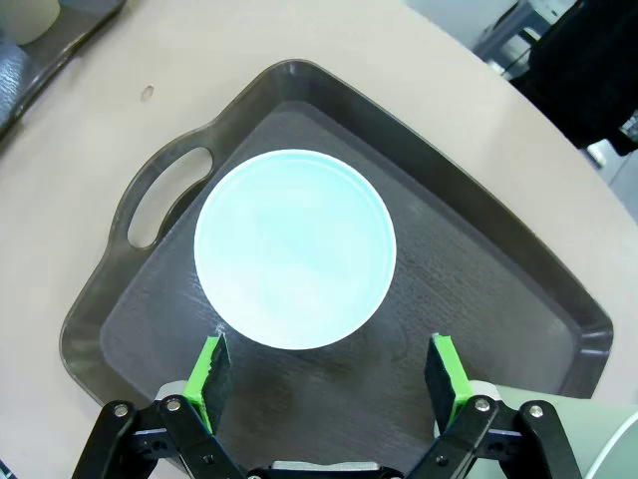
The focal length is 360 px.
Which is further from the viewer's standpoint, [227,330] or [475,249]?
[475,249]

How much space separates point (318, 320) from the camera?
18.9 centimetres

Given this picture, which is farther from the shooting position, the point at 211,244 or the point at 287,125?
the point at 287,125

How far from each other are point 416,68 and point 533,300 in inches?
8.99

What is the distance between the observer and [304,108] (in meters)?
0.27

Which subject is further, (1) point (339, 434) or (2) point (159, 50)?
(2) point (159, 50)

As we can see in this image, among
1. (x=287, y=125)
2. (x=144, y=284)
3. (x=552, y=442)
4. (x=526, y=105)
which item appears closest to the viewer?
(x=552, y=442)

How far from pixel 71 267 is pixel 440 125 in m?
0.32

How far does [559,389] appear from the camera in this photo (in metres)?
0.26

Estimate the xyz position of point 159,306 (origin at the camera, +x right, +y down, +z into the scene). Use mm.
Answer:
(-113, 40, 228)

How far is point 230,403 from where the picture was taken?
8.83 inches

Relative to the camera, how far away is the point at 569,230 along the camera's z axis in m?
0.29

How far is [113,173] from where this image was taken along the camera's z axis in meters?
0.24

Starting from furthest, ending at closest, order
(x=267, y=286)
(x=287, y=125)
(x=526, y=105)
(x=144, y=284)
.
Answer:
(x=526, y=105) > (x=287, y=125) > (x=144, y=284) > (x=267, y=286)

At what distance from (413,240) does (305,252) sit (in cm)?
10.1

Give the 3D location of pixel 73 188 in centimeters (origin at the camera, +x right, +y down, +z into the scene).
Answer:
(-19.8, -4.7, 23.6)

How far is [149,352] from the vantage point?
0.728 ft

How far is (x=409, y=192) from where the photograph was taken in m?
0.27

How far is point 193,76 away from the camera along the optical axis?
0.865 feet

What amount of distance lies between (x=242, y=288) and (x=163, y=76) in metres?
0.20

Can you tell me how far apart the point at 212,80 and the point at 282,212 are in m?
0.15

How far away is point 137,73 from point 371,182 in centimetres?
22.1

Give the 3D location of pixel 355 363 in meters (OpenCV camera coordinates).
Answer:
(0.022, 0.080, 0.240)
